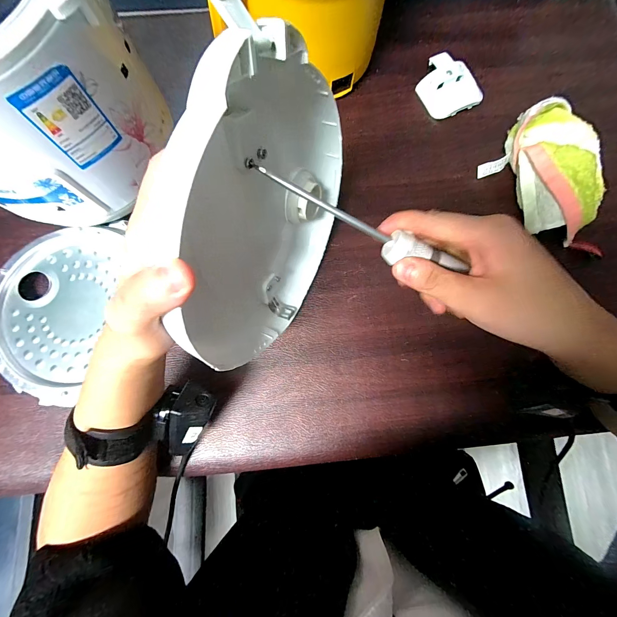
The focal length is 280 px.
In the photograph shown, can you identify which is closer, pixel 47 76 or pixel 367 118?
pixel 47 76

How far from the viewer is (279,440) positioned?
0.298 metres

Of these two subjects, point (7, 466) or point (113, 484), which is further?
point (7, 466)

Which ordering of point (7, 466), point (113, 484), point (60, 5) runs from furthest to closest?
point (7, 466) > point (113, 484) > point (60, 5)

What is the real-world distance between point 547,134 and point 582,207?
0.098 m

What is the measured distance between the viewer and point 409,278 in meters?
0.181

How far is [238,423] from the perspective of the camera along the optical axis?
30.3cm

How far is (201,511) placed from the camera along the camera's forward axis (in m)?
0.395

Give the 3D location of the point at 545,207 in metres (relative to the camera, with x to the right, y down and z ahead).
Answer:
(0.273, -0.114, 0.316)

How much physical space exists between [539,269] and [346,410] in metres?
0.218

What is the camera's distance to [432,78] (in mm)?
372

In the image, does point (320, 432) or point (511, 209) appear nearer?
point (320, 432)

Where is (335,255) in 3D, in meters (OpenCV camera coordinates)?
(0.034, -0.063, 0.338)

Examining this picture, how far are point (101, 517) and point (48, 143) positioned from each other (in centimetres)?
30.0

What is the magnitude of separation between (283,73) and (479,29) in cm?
47.3

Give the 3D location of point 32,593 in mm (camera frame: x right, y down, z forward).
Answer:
(-205, 213, 208)

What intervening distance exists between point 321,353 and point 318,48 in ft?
1.153

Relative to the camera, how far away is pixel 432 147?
1.196 feet

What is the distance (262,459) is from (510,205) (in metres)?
0.424

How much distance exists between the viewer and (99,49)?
8.47 inches

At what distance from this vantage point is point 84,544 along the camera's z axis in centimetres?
22.0

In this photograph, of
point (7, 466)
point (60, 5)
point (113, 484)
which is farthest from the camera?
point (7, 466)

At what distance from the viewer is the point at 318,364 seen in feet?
1.028
